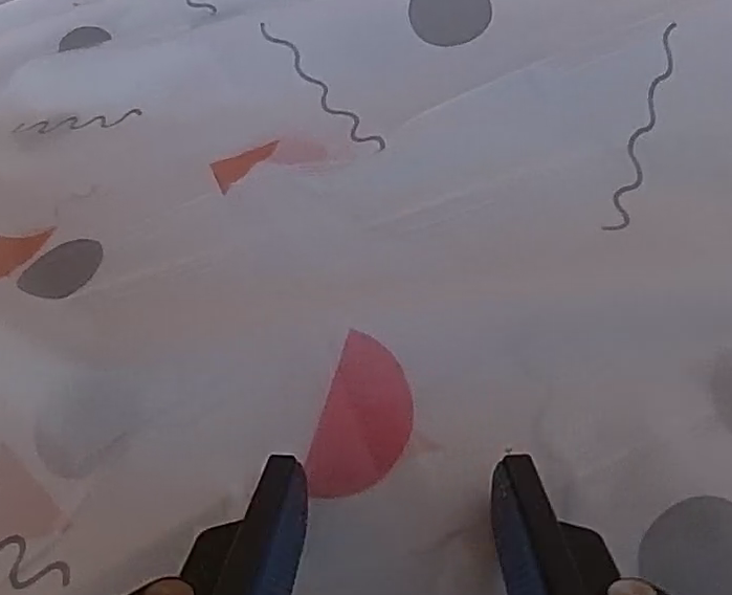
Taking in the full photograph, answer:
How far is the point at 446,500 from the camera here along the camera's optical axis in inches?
4.88

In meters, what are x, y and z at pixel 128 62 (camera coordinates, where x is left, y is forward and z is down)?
(0.114, 0.277, -0.111)

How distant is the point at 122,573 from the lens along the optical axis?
118 millimetres

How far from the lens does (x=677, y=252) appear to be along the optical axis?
16.3cm

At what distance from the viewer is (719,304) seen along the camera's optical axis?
0.488 feet

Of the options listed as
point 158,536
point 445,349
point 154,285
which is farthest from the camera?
point 154,285

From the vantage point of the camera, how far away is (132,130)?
24.2 centimetres

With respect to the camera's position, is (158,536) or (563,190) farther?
(563,190)

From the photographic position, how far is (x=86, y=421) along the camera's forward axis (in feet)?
0.48

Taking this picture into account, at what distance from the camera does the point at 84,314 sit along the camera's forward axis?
0.17m

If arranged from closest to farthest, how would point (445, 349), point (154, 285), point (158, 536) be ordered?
point (158, 536)
point (445, 349)
point (154, 285)

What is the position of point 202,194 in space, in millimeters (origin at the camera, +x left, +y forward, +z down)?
(54, 204, -34)

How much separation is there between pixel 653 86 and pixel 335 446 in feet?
0.51

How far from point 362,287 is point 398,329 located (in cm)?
1.7

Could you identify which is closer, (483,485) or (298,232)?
(483,485)

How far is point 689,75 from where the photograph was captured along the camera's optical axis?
0.19 metres

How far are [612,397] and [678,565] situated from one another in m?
0.04

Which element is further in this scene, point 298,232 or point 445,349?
point 298,232

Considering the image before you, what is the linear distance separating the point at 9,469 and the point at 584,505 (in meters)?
0.14

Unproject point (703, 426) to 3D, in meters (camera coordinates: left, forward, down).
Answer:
(-0.074, 0.127, 0.029)

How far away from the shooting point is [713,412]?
0.423ft

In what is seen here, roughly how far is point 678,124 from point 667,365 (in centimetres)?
9.3

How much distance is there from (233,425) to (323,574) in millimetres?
41
